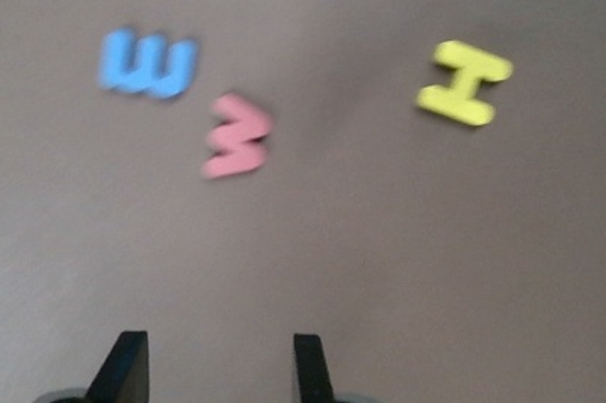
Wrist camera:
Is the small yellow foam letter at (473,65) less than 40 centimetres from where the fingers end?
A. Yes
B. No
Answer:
A.
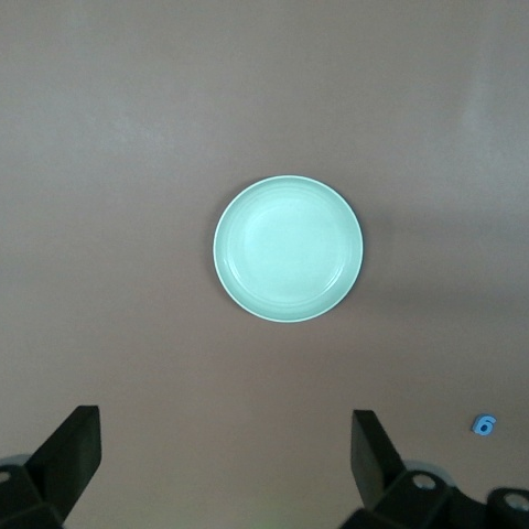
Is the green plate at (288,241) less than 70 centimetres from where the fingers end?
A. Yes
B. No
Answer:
A.
